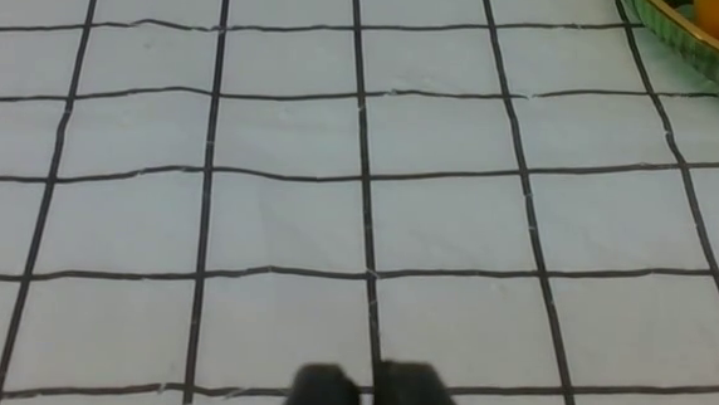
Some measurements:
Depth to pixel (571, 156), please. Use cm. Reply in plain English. Relative to the camera, pixel (571, 156) sits at a depth of 35 centimetres.
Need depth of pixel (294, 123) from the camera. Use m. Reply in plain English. From where the picture was taken, pixel (294, 123) is about 0.36 metres away.
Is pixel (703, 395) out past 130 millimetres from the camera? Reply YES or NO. YES
